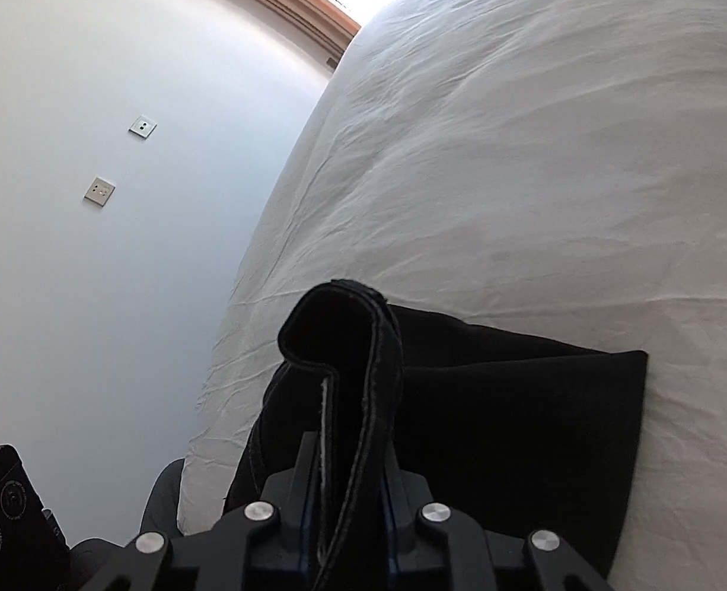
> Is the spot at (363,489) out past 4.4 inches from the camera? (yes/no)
no
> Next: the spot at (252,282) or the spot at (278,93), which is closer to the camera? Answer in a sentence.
The spot at (252,282) is closest.
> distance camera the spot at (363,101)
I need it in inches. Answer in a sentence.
It's about 22.9 inches away.
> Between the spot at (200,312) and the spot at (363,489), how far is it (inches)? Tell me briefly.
Around 53.7 inches.
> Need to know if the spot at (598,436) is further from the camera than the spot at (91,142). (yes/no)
no
